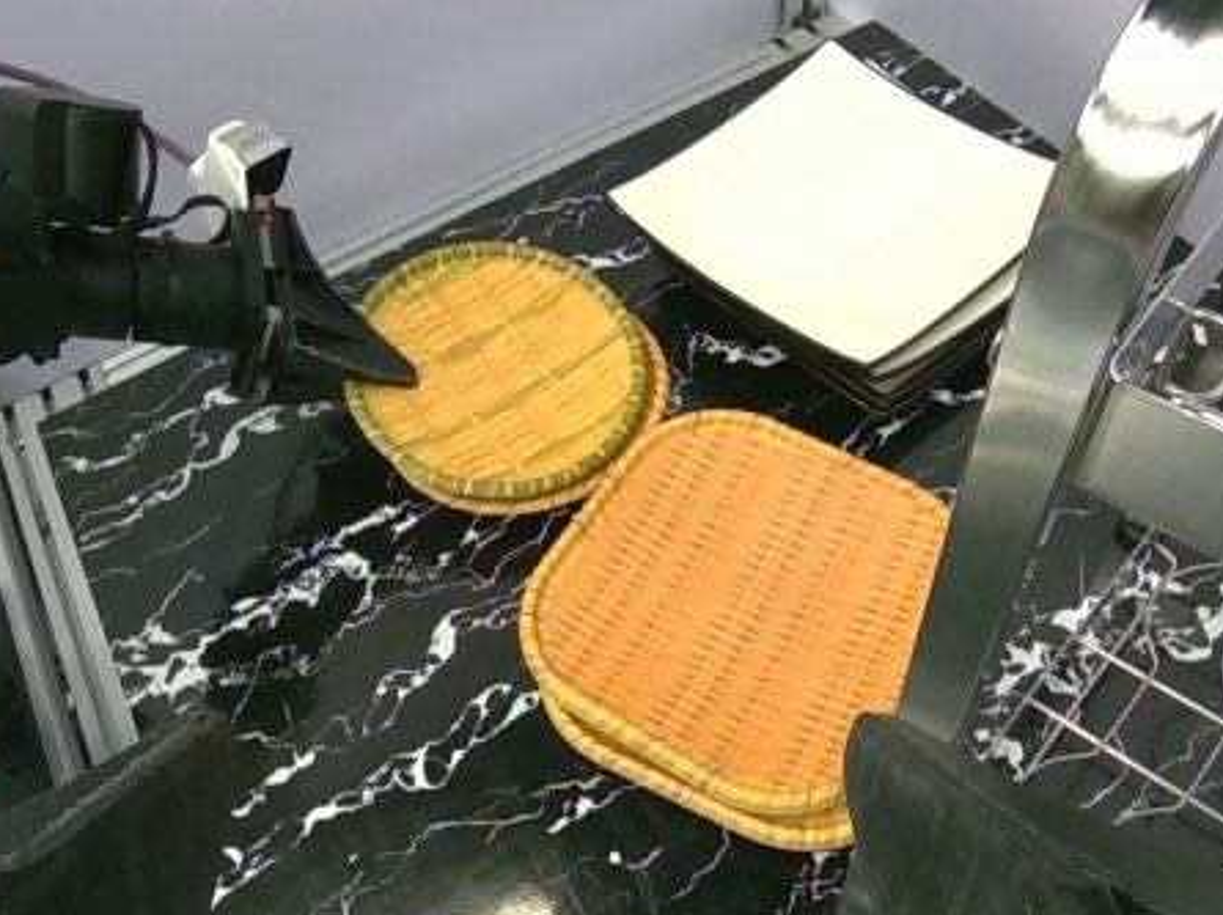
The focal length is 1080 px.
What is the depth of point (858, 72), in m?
0.707
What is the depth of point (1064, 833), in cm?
9.7
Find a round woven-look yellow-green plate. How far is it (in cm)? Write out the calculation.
Location: (529, 397)
Endpoints: (405, 356), (649, 397)
Apparent size = sqrt((649 - 405)**2 + (397 - 356)**2) = 247 px
True size ~ 15.2 cm
Distance from the camera = focal length * true size / apparent size = 1080 * 15.2 / 247 = 66.5 cm
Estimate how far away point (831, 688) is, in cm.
52.6
